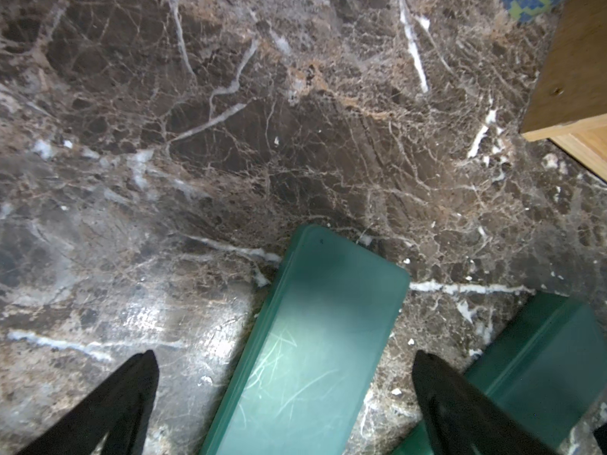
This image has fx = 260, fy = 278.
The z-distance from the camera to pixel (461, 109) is 7 in.
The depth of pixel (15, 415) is 5 in.
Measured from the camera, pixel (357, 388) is 6 in away.
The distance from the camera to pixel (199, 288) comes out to 6 in.
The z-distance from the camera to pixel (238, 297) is 6 in.
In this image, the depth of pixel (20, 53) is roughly 4 in.
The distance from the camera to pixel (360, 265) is 6 in.
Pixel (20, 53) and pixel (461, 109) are 10 in apart.
